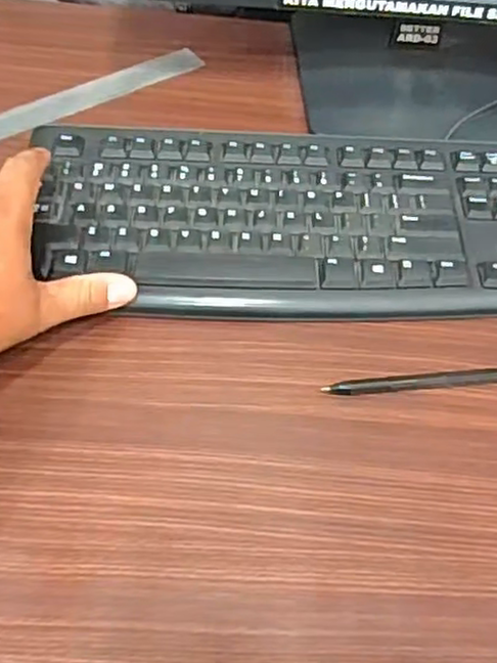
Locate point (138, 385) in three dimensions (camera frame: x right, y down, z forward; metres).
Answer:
(-0.060, 0.027, 0.402)

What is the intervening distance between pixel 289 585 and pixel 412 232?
22.8 centimetres

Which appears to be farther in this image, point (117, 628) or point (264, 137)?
point (264, 137)

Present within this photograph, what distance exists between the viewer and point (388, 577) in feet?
1.14

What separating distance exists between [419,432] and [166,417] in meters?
0.14

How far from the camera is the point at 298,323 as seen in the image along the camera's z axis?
0.43 metres

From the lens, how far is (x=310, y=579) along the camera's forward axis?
34.8 centimetres

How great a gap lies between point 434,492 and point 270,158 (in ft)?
0.80

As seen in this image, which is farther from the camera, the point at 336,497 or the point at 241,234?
the point at 241,234

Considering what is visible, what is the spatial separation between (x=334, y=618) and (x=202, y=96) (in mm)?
387

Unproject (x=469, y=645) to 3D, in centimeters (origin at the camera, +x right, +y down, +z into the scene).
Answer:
(10.2, 14.0, 33.1)

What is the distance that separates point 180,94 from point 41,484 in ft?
1.04

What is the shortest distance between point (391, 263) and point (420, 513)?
0.15 m

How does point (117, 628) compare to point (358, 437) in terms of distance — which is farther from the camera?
point (358, 437)

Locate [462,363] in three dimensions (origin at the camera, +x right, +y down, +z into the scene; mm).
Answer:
(126, 17, 408)

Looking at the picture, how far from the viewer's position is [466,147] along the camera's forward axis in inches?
19.42

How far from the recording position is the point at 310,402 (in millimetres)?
401

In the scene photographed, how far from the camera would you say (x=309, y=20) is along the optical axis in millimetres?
609

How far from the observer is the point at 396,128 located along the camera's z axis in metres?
0.52

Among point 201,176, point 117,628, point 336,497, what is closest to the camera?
point 117,628

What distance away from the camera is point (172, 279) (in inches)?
16.66

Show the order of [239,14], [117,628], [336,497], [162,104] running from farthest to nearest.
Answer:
[239,14] > [162,104] > [336,497] > [117,628]

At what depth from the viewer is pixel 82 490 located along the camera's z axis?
37.1cm
